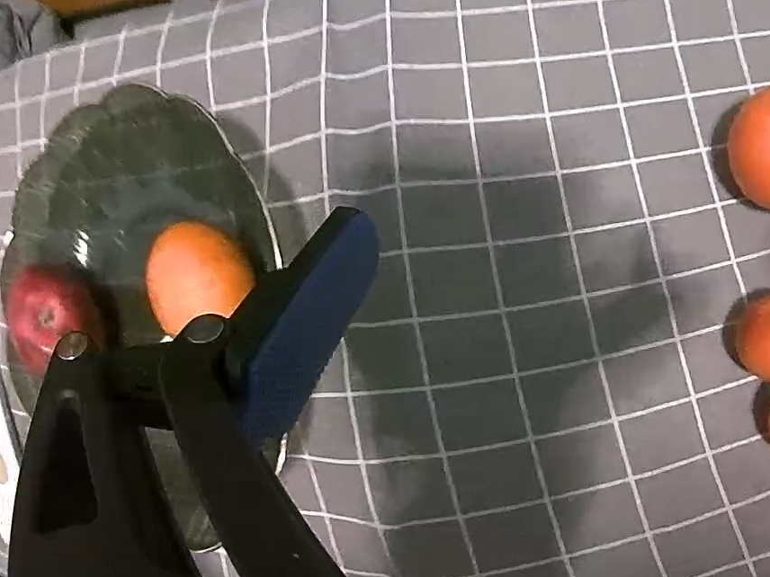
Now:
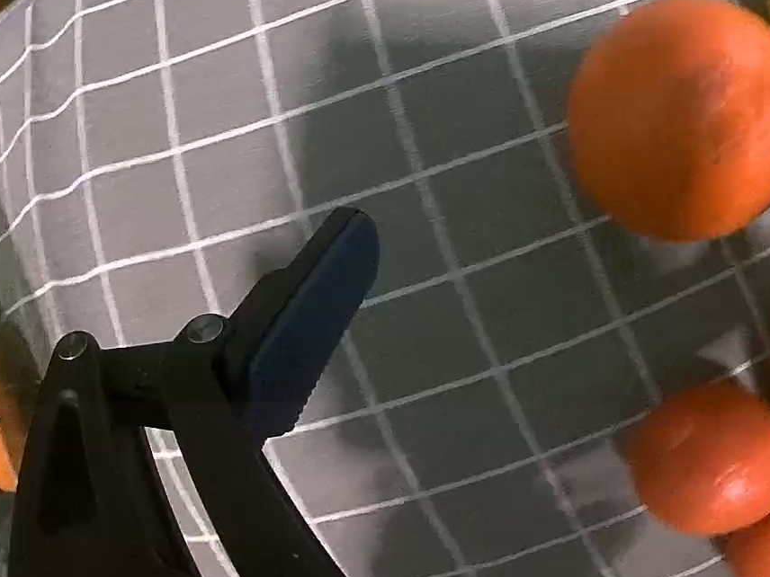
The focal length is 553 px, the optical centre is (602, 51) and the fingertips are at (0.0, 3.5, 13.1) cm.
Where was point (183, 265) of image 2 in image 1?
[468, 192]
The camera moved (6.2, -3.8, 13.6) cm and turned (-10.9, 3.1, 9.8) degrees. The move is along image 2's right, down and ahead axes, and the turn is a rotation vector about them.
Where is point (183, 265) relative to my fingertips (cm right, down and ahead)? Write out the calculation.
Same point in image 1: (468, 192)
Lens distortion: too large to triangulate
Estimated depth ≈ 13.0 cm
Right of the camera ≈ -13.5 cm
Down from the camera ≈ 6.9 cm
Offset = (right, down, depth) - fingertips = (-13.5, 6.9, 13.0) - (0.0, 3.5, 13.1) = (-13.5, 3.4, -0.1) cm
Between the fingers? no
